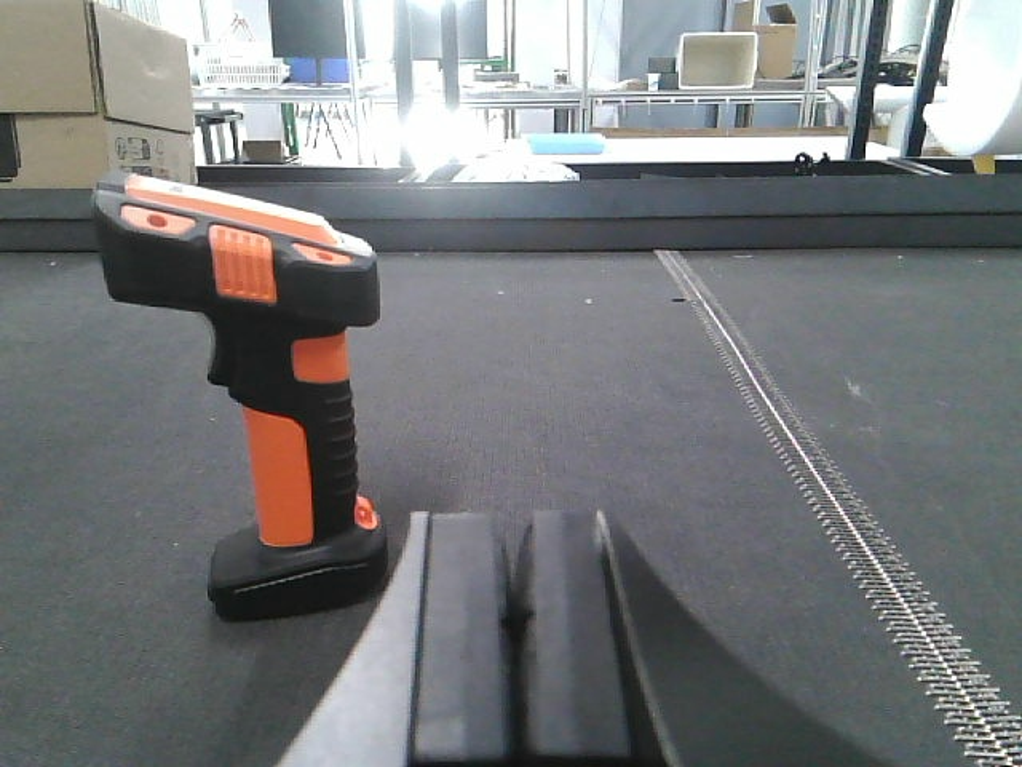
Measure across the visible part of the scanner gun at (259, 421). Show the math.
True size ≈ 18.2 cm
Edge pixels: (230, 194), (284, 614)
Apparent size = sqrt((284 - 230)^2 + (614 - 194)^2) = 423 px
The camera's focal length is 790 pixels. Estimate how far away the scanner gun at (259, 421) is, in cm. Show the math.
Depth = focal length * true size / apparent size = 790 * 18.2 / 423 = 34.0 cm
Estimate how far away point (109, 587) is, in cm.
37.1
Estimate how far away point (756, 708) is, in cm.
7.3
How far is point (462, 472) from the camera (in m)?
0.468
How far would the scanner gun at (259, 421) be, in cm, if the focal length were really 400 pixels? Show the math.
Depth = focal length * true size / apparent size = 400 * 18.2 / 423 = 17.2 cm
